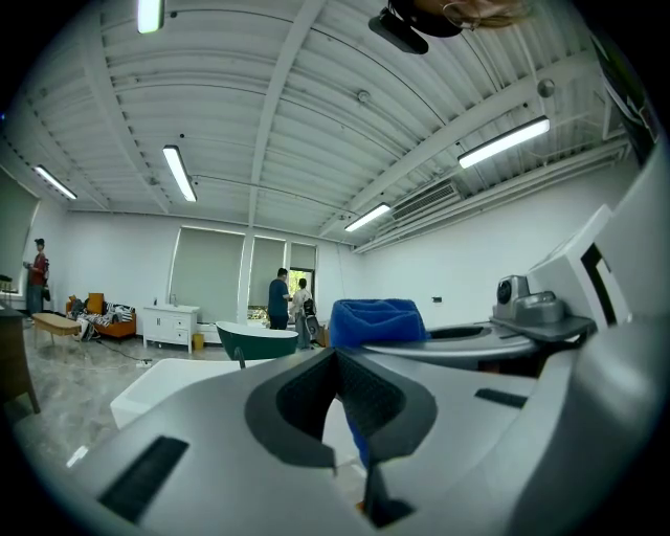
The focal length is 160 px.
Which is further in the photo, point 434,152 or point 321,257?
point 321,257

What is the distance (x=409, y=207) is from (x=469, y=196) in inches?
50.72

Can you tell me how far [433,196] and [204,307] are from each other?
490.6 cm

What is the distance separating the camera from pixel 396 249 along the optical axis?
12.715ft

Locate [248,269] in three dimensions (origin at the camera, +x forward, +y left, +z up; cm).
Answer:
(336.5, 194.8, 0.3)

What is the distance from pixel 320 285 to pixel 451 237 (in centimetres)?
320.4

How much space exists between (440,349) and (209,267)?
395.4 cm

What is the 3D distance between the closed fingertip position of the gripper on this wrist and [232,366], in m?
1.32

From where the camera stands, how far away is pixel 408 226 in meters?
3.05

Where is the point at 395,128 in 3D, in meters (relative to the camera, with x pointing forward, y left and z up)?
(1.383, -0.697, 1.617)

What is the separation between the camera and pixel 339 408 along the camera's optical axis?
2.251 ft

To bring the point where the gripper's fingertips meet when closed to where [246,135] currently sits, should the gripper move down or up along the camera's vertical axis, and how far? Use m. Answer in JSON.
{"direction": "up", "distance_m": 1.639}

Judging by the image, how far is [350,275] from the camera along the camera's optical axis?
15.165ft

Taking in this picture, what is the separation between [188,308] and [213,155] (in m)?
2.66

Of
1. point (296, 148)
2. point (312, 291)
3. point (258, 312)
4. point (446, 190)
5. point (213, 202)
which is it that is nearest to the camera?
point (296, 148)

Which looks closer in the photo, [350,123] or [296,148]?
[350,123]

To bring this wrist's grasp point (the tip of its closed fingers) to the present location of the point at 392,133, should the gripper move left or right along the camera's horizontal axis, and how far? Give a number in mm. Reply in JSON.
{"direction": "right", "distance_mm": 673}

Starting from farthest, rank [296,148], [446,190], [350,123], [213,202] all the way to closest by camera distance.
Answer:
1. [213,202]
2. [446,190]
3. [296,148]
4. [350,123]

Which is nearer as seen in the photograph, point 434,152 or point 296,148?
point 434,152

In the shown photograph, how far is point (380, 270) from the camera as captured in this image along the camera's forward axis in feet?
14.06

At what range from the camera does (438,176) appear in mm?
2005

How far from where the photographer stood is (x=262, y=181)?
2238 millimetres

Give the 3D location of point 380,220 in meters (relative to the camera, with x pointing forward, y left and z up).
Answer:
(3.480, -1.069, 1.137)

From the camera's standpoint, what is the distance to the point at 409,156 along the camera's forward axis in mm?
1692

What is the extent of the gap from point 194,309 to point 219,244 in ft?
4.91

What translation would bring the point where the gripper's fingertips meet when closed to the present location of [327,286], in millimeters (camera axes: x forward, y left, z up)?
(4099, 193, -393)

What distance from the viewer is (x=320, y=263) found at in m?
4.22
